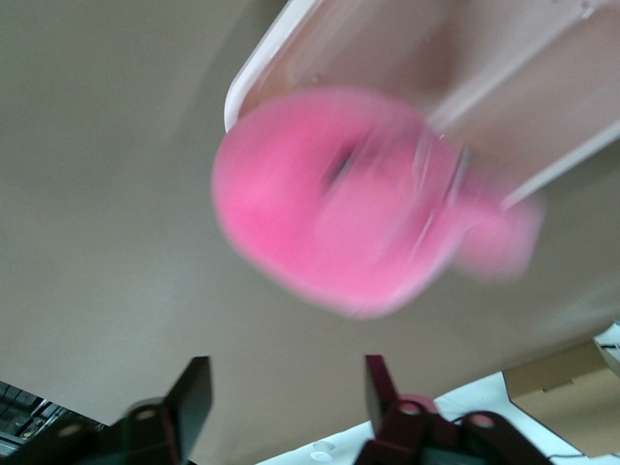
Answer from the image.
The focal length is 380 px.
The surface at (139, 205) is how far from the camera?
549 mm.

which one closer to camera, the surface at (317, 255) or the surface at (508, 16)?
The surface at (317, 255).

At what distance from the camera does the surface at (315, 407) appear?
856 mm.

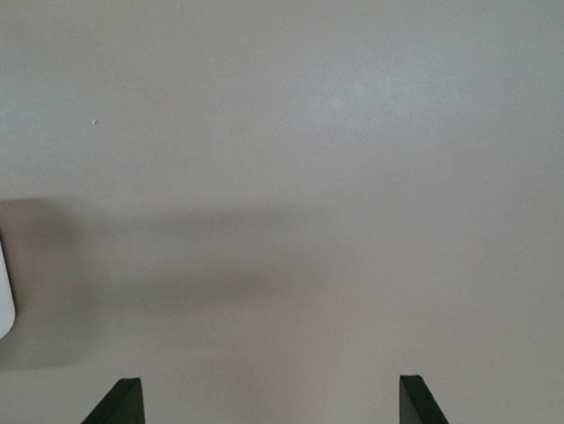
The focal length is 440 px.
The surface at (272, 190) is how far from the camera?
602 mm.

At what distance from the camera does the surface at (525, 204) appear?
582 mm.

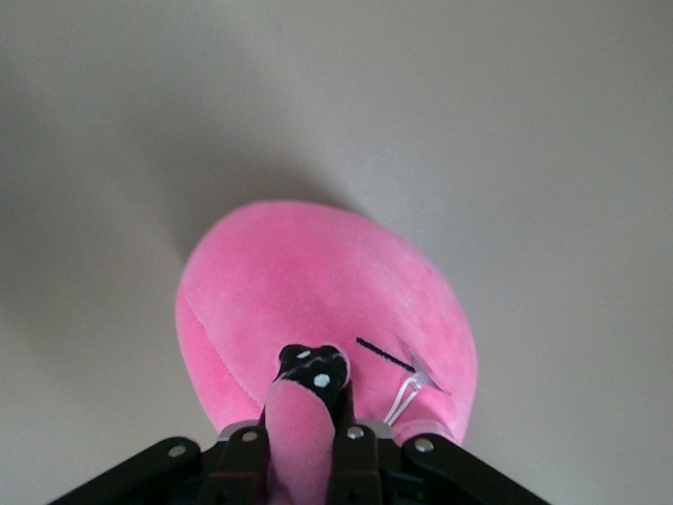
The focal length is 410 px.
The surface at (573, 277) is how far from the camera?
371 mm.

At what distance from the camera does the surface at (390, 47) appear?
330 mm.

